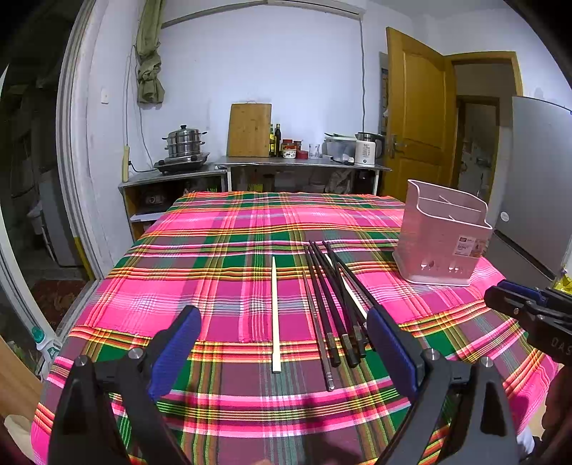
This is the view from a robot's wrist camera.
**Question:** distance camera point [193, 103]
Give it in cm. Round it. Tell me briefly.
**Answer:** Around 134cm.

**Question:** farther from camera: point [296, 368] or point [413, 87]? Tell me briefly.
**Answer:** Point [413, 87].

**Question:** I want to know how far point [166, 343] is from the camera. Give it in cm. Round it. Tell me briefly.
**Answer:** Estimated at 7cm.

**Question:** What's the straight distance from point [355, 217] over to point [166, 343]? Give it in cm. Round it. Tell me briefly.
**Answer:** Best guess: 50cm.

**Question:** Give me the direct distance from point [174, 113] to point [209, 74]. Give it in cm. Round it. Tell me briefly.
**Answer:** Just about 41cm.

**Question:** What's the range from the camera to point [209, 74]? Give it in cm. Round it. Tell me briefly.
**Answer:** Its depth is about 124cm.

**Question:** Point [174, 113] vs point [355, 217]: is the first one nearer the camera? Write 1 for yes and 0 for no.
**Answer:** 0

